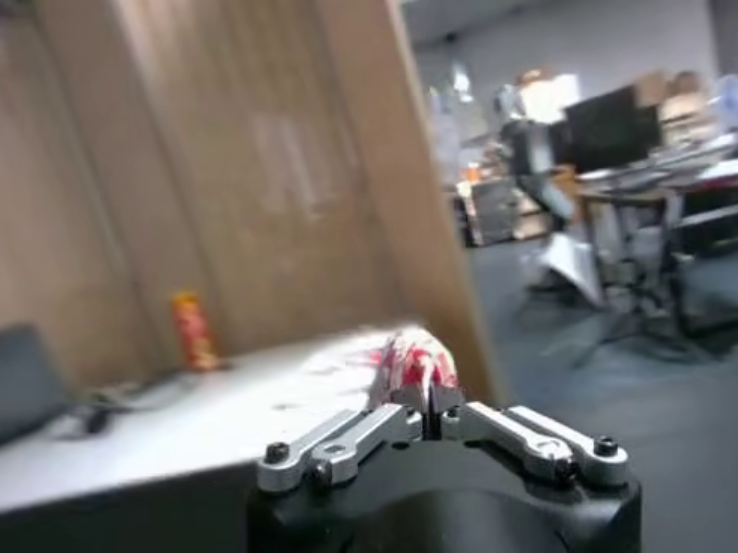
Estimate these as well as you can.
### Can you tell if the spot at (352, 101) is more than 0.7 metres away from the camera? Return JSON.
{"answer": true}

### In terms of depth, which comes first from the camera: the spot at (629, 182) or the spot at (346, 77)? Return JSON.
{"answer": "spot at (346, 77)"}

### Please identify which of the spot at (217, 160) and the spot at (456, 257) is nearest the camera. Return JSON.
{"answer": "spot at (456, 257)"}

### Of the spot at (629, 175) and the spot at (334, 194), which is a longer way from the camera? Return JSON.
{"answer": "spot at (629, 175)"}

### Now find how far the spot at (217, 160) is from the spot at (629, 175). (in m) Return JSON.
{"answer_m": 2.60}

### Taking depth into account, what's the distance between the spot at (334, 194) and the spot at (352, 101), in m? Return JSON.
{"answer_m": 0.26}

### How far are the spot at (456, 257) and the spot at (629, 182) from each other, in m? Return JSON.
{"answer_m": 2.15}

